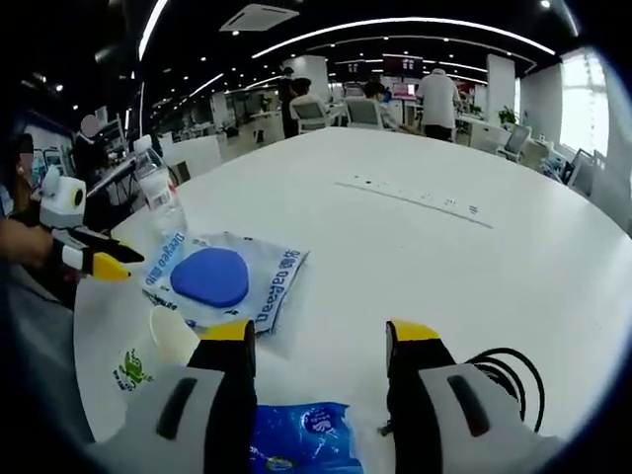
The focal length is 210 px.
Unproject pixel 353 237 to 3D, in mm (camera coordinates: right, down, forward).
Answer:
(40, 6, 252)

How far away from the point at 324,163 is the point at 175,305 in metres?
0.442

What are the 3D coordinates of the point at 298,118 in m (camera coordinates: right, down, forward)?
(-0.306, -1.635, 2.642)

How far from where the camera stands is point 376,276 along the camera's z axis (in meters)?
0.199

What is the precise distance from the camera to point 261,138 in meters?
4.663

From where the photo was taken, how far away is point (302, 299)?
0.185m

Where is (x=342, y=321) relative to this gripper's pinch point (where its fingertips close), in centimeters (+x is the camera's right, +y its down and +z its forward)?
(0.7, 1.9, 3.5)

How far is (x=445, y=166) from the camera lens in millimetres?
442

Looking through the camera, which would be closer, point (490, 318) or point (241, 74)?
point (490, 318)

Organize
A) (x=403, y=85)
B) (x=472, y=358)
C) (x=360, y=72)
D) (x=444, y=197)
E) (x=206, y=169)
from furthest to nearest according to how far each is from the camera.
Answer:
(x=360, y=72)
(x=403, y=85)
(x=206, y=169)
(x=444, y=197)
(x=472, y=358)

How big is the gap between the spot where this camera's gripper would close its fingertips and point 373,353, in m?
0.047

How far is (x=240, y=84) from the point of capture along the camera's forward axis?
4.668 meters

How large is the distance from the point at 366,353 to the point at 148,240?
40.6 cm

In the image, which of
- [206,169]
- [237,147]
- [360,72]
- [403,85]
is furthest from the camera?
[237,147]

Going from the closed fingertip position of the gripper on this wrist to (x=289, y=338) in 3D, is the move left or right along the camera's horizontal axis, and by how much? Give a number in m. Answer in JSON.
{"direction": "left", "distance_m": 0.036}

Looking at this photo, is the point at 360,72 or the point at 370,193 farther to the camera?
the point at 360,72

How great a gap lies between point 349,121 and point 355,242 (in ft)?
7.780

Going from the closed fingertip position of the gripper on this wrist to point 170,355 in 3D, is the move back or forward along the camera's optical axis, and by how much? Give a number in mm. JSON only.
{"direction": "back", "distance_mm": 42}

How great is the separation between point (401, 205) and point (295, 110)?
2.791 meters

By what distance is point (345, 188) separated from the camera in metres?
0.370

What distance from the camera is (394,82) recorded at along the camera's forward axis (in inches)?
94.46

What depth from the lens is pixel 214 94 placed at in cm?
445.8

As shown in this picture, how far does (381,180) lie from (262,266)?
28.7 cm

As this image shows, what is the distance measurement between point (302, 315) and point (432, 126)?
2627mm

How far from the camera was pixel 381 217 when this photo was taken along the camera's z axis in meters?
0.282

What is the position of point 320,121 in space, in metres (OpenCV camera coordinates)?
(0.003, -1.512, 2.562)

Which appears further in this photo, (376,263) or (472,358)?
(376,263)
